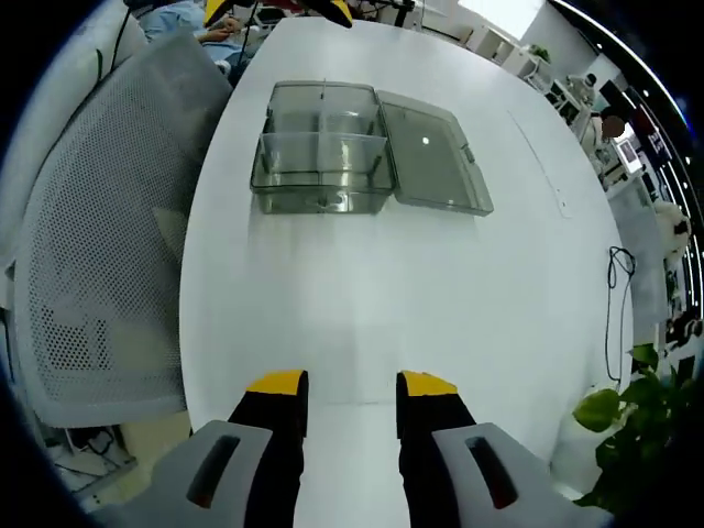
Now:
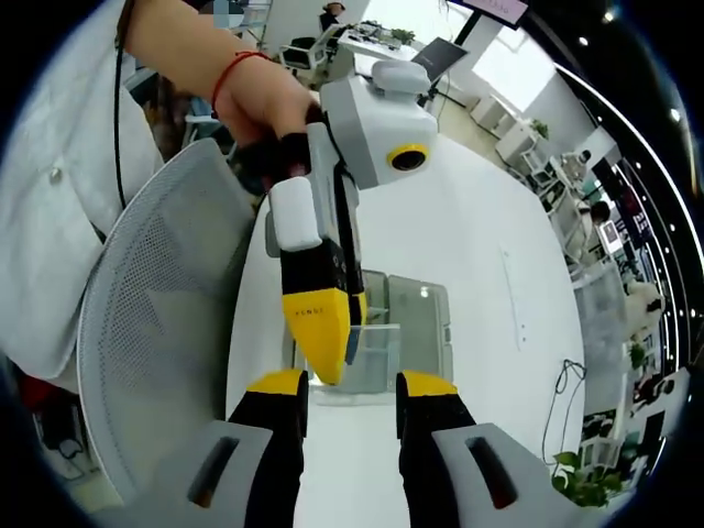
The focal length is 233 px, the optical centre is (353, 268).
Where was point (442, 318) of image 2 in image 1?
[456, 139]
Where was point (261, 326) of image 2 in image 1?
[231, 158]
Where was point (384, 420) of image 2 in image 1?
[406, 261]
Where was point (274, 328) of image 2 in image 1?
[246, 156]
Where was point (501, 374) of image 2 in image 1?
[548, 232]
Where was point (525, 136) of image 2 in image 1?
[525, 60]
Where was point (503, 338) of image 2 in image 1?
[538, 192]
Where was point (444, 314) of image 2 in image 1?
[458, 135]
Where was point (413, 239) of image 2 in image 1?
[406, 86]
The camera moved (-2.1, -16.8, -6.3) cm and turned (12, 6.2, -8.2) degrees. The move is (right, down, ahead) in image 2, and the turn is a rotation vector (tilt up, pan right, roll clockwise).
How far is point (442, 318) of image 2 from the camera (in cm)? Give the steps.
Same point in image 1: (456, 139)
Lens distortion: too large to triangulate
Depth by eye ≈ 34.2 cm
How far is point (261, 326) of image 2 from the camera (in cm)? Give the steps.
Same point in image 1: (231, 158)
Lens distortion: too large to triangulate
Depth by eye ≈ 27.7 cm
